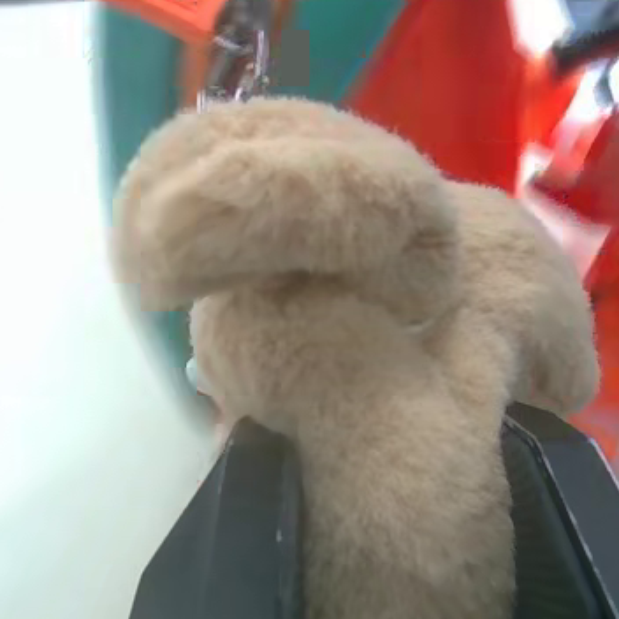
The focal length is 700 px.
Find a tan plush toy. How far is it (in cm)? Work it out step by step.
Pixel: (363, 403)
Edge pixels: (260, 99), (511, 601)
Apparent span = √((511 - 260)² + (601 - 99)²) = 561 px
Real span ≈ 6.2 cm
Depth = focal length · real span / apparent span = 700 · 6.2 / 561 = 7.7 cm
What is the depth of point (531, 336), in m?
0.092
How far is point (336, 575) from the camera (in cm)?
7.3
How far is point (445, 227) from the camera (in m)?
0.081
